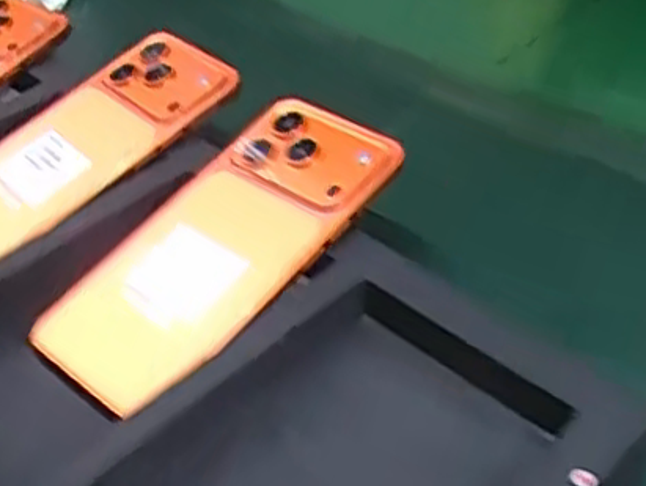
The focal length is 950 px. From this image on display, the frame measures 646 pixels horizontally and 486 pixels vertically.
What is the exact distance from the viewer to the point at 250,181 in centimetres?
40.9

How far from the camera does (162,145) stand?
45.0 centimetres

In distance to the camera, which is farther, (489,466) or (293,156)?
(293,156)

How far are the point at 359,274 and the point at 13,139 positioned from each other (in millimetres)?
198

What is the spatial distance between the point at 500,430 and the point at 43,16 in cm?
35.4

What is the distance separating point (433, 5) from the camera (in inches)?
37.70

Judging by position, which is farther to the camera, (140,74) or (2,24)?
(2,24)

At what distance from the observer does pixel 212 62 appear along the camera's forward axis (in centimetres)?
46.8

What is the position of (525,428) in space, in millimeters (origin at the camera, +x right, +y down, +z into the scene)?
(72, 66, 338)

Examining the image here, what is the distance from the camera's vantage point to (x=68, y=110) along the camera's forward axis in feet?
1.524

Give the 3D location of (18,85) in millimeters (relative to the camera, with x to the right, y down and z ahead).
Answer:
(-175, -90, 541)

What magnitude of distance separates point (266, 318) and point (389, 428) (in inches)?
2.63

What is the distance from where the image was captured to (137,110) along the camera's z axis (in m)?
0.460

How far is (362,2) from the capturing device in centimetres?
102.3

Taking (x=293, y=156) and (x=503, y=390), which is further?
(x=293, y=156)

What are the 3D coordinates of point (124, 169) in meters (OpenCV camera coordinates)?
(-0.093, -0.035, 0.445)

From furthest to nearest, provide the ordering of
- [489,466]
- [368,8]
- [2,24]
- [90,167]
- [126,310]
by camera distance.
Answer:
[368,8], [2,24], [90,167], [126,310], [489,466]

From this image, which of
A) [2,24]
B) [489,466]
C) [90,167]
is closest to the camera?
[489,466]

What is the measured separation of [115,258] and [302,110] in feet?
0.351

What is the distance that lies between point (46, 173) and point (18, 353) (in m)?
0.098

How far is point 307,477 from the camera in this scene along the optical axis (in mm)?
340

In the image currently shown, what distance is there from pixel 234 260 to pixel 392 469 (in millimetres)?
108

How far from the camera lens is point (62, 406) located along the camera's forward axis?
1.204ft
